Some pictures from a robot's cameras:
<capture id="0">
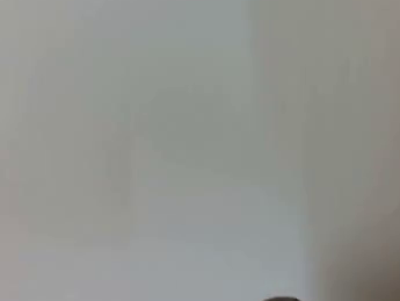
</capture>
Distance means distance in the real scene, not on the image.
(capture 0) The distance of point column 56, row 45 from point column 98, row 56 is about 0.9 centimetres.
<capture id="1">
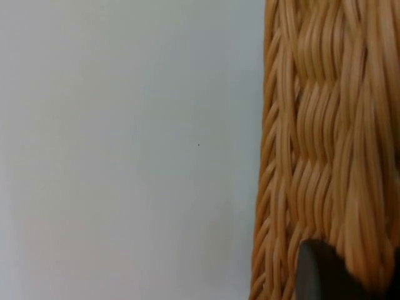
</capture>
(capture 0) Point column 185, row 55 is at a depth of 15.5 centimetres.
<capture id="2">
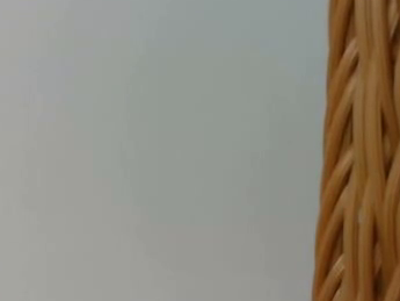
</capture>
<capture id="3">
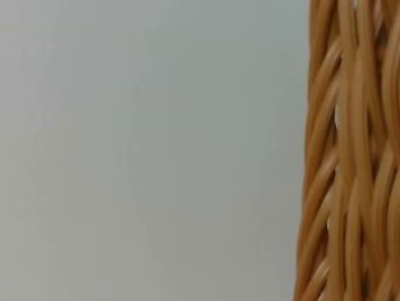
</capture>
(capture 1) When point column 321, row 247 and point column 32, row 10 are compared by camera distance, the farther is point column 32, row 10.
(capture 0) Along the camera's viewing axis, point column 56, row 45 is 14.6 centimetres out.
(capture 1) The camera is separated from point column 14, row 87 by 18.8 centimetres.
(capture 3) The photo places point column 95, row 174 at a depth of 25.4 centimetres.
